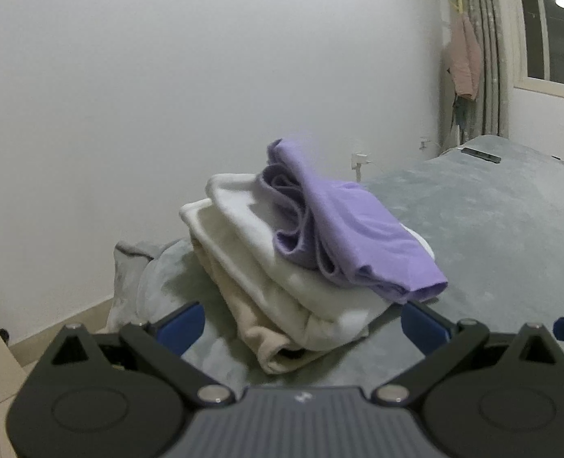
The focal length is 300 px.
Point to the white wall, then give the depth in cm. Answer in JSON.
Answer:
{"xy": [174, 95], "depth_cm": 92.7}

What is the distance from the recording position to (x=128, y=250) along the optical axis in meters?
0.41

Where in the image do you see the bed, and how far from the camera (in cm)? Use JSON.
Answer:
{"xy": [499, 237], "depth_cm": 43.9}

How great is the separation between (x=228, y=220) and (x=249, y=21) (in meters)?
1.10

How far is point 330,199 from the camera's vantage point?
0.677ft

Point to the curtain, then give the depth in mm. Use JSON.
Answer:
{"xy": [487, 55], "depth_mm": 1733}

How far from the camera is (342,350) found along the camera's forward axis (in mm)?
230

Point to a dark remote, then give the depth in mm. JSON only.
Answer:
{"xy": [481, 155], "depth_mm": 1002}

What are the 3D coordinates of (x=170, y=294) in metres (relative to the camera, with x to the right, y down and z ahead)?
(-0.124, 0.071, 0.316)

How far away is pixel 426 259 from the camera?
0.860ft

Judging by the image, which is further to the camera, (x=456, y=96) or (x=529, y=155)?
(x=456, y=96)

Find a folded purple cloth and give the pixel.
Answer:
(353, 229)

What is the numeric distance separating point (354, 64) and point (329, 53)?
0.675ft

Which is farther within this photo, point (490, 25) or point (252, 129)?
point (490, 25)

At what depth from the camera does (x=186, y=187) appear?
107.0cm

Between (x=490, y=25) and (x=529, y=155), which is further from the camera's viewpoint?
(x=490, y=25)

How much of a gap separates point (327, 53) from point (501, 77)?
171.4cm

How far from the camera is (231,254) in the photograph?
0.26m

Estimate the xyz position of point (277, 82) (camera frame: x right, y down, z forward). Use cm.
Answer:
(-2.5, -61.7, 117.3)

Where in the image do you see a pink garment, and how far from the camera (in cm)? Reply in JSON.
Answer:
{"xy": [465, 59], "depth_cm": 176.0}

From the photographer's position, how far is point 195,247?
0.33m

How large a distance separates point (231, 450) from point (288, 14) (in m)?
1.42

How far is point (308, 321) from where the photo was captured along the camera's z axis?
209mm
